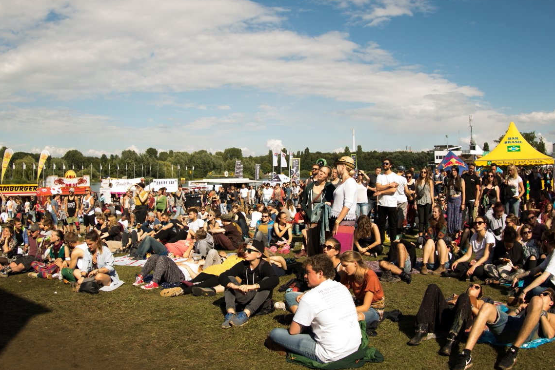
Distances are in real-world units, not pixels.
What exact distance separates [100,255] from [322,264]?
464 cm

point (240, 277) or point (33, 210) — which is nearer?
point (240, 277)

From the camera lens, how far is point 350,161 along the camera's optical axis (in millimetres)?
6799

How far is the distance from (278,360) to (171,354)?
1120mm

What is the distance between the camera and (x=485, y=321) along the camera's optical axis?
4.20 metres

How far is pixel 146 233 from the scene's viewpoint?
457 inches

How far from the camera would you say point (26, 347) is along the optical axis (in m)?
4.72

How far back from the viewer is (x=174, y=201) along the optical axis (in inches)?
849

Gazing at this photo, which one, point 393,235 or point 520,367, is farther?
point 393,235

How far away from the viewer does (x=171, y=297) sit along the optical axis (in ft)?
21.6

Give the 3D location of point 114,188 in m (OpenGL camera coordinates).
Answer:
(-11.18, -0.27, -29.89)

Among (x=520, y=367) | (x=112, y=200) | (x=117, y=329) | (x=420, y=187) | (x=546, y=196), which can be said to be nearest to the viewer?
(x=520, y=367)

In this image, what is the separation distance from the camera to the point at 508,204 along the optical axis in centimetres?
1093

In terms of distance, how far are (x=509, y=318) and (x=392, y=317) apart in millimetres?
1314

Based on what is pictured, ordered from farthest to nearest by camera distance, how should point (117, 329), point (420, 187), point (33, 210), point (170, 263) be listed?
point (33, 210)
point (420, 187)
point (170, 263)
point (117, 329)

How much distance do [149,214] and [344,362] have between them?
8.58 metres

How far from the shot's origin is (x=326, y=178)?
6680 mm

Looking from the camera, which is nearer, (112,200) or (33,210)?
(33,210)

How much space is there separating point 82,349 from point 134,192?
693 inches

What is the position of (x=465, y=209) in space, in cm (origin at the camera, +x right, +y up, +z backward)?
(454, -60, -1064)

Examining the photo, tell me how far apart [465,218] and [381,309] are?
21.3 feet

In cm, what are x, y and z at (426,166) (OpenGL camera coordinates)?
(375, 46, -1107)

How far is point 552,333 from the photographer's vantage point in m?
4.49
